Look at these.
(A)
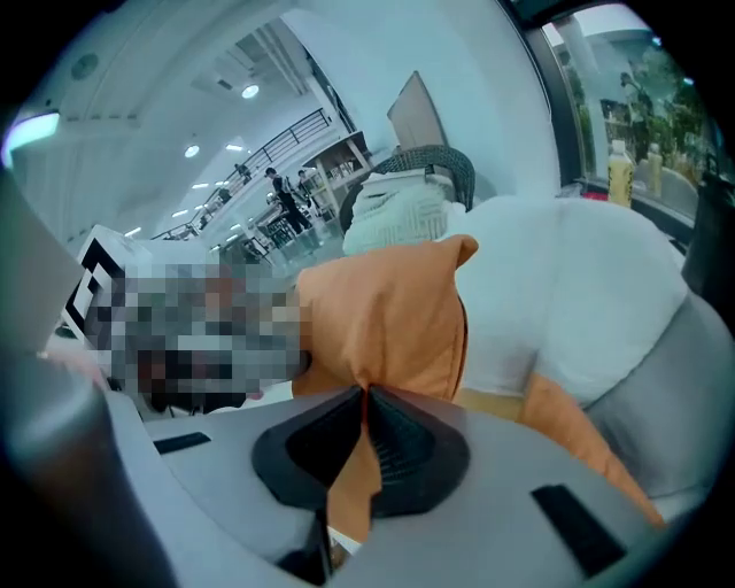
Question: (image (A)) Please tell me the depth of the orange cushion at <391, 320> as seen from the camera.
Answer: 10.8 centimetres.

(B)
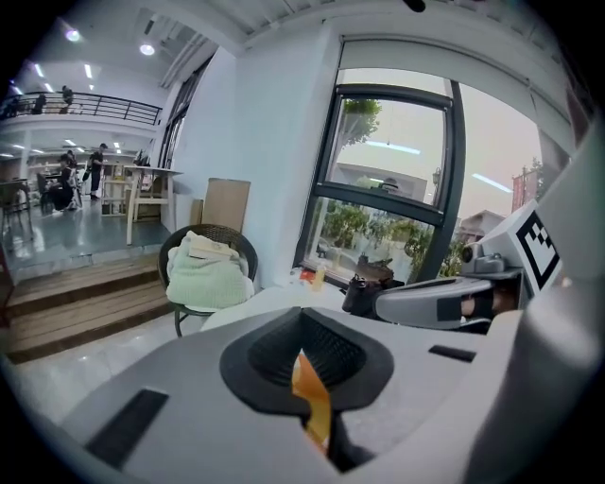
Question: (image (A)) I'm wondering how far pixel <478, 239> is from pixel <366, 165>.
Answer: 148.2 centimetres.

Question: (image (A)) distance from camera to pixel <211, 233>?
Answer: 517.3 centimetres.

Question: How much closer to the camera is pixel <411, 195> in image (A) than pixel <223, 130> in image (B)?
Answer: 63.7 centimetres.

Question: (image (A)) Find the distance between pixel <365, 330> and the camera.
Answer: 10.8 centimetres.

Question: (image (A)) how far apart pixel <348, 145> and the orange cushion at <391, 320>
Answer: 173.6 centimetres.

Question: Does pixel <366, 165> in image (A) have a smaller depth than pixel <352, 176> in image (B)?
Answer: No.

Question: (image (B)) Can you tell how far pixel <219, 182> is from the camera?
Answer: 111.0 centimetres.

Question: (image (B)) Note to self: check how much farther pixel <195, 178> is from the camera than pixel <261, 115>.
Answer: 53.4 centimetres.

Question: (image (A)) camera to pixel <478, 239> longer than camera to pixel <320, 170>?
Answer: No.

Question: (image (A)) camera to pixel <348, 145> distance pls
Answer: 119.8 centimetres.

